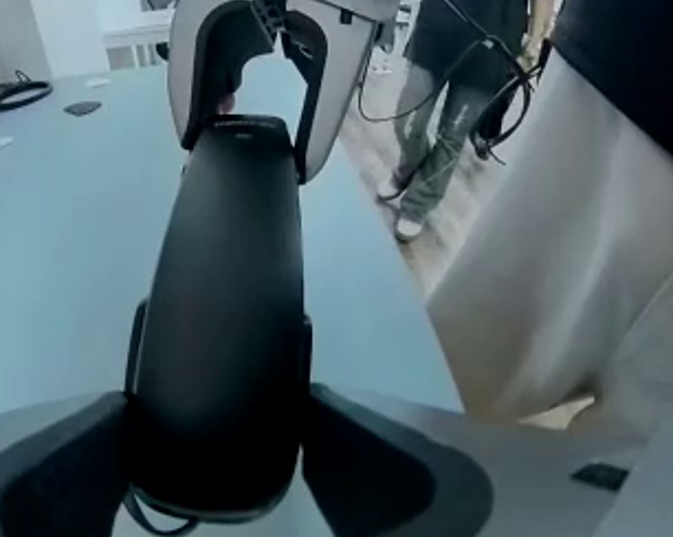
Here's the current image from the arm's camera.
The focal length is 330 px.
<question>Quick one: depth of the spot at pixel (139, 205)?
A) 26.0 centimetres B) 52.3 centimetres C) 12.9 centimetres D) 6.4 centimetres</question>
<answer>A</answer>
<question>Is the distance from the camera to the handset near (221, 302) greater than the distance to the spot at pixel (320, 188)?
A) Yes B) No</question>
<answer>B</answer>
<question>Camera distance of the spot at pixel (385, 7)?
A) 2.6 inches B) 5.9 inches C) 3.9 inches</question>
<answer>B</answer>
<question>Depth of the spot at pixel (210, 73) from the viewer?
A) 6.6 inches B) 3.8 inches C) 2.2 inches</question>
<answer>A</answer>
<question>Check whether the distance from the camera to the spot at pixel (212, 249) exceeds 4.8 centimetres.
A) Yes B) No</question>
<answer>A</answer>
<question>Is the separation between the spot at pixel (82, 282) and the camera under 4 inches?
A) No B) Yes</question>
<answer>A</answer>
